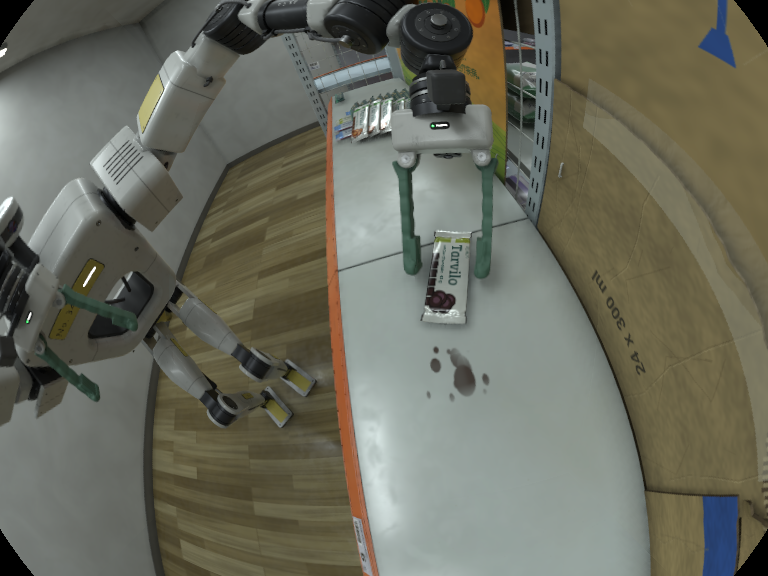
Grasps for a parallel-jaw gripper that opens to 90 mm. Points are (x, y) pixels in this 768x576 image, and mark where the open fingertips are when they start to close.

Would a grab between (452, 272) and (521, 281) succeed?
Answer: No

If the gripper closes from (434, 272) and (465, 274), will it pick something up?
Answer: No

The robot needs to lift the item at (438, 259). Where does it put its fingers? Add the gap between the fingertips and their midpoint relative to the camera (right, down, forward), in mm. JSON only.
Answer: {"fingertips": [[421, 272], [478, 275]], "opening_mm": 67, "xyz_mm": [77, -17, 314]}

